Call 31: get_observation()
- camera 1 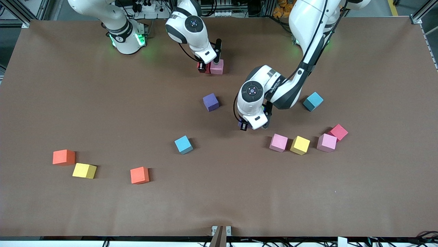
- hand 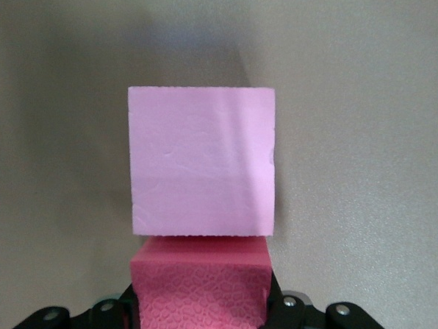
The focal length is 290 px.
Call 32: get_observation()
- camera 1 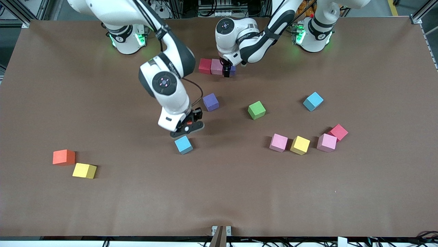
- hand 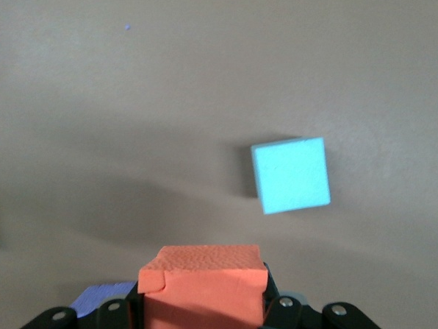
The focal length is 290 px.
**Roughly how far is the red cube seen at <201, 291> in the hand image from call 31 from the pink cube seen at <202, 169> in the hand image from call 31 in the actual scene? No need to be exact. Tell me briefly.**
About 51 millimeters.

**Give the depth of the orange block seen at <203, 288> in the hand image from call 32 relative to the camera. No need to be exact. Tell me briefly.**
Around 120 millimeters.

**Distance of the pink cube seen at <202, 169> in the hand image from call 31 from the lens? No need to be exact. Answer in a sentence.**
That's 118 millimeters.

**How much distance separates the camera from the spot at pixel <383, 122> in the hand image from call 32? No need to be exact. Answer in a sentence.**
The spot at pixel <383, 122> in the hand image from call 32 sits about 293 millimeters away.

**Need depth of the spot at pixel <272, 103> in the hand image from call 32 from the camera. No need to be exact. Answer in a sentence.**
Its depth is about 300 millimeters.

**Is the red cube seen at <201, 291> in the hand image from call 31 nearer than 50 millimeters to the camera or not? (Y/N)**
N

